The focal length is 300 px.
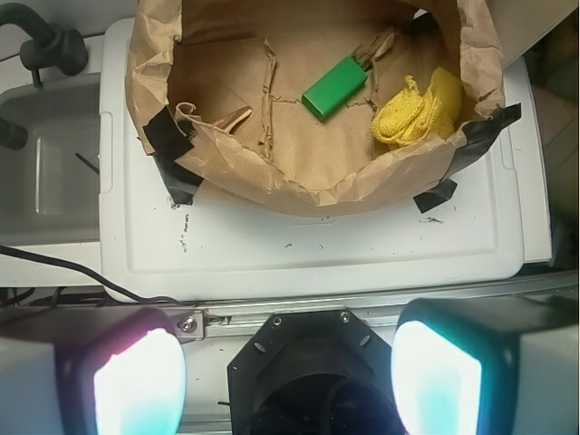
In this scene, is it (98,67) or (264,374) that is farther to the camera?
(98,67)

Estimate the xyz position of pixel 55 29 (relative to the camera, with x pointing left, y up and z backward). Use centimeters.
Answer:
(22.6, 19.8, -27.7)

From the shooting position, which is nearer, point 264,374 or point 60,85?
point 264,374

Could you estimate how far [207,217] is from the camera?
0.29m

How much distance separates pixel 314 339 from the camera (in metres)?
0.26

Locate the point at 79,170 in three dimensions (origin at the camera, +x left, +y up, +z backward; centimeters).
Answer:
(25.5, 6.6, -37.6)

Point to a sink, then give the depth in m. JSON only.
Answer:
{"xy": [45, 163], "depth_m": 0.377}

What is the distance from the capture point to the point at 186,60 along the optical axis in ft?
0.97

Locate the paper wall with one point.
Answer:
[299,186]

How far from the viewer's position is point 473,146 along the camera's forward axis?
0.570ft

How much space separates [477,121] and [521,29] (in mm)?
189

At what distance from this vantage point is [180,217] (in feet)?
0.94

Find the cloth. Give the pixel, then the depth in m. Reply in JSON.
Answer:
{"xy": [412, 113], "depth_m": 0.246}

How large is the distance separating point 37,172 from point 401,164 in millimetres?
442

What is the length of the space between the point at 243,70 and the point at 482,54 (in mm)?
206

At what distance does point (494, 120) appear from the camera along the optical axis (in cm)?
15.8

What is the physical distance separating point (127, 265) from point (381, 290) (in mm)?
245

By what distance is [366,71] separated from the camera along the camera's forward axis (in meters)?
0.29

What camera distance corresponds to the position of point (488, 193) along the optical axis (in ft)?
0.92
